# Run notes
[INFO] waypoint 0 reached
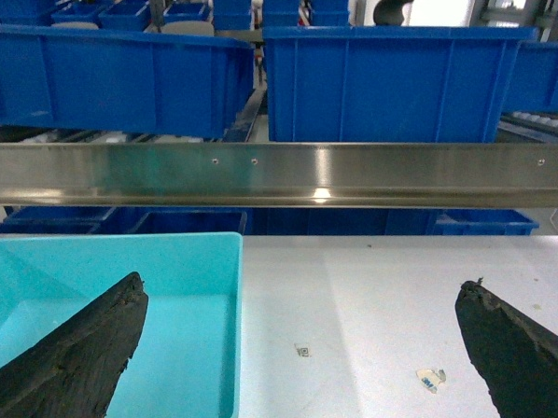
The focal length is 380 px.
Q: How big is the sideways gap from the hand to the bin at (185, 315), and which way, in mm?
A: left 118 mm
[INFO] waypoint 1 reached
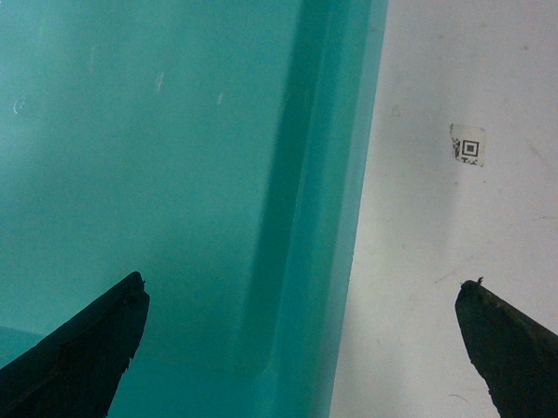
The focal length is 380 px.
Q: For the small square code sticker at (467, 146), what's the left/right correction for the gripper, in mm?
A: right 89 mm
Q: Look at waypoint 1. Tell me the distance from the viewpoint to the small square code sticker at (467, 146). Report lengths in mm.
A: 190 mm
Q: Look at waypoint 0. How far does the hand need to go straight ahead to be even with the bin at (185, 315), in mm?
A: 255 mm
